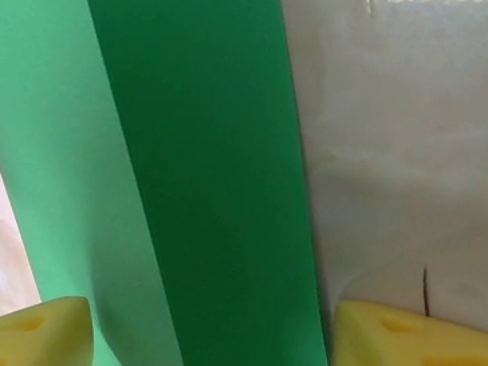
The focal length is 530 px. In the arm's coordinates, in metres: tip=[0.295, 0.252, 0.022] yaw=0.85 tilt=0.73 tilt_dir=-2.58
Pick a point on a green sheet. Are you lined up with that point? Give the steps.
Green sheet: at (161, 209)
Going straight down, the gripper lands at: (214, 321)
Offset right in the picture ~ 0.001 m
Offset up in the picture ~ 0.026 m
Picture right, in the arm's axes = (cos(yaw), sin(yaw)) = (cos(0.85), sin(0.85)) = (0.660, 0.751)
Picture up, in the arm's axes = (-sin(yaw), cos(yaw)) = (-0.751, 0.660)
Move = offset right * picture right + offset up * picture up = 0.001 * (0.660, 0.751) + 0.026 * (-0.751, 0.660) = (-0.019, 0.018) m
Target = tip + move = (0.295, 0.252) + (-0.019, 0.018) = (0.276, 0.270) m
Length of the move = sqrt((-0.019)**2 + 0.018**2) = 0.026 m
Lined up (within 0.02 m)? 0.026 >= 0.02, so no
